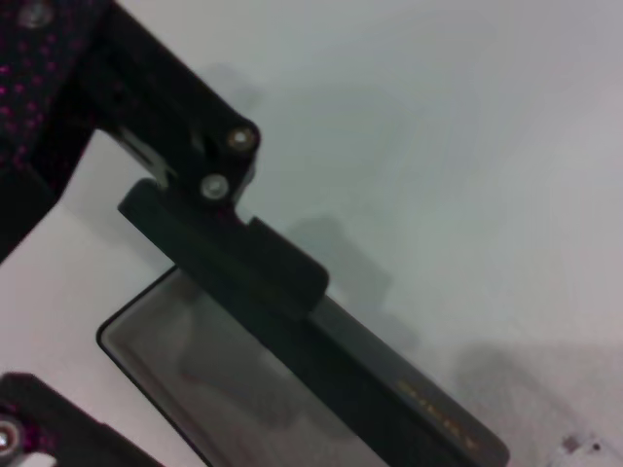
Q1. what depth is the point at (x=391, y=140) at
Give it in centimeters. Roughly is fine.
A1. 37 cm.

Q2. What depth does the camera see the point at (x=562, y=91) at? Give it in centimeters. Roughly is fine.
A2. Its depth is about 38 cm.

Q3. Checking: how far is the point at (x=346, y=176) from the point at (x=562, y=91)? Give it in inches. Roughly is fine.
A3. It comes to 6 in.

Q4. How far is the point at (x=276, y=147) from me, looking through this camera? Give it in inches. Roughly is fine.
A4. The point at (x=276, y=147) sits about 14 in away.

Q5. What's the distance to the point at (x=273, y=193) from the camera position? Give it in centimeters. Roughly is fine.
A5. Somewhere near 35 cm.

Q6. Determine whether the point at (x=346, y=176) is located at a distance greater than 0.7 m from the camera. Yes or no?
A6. No

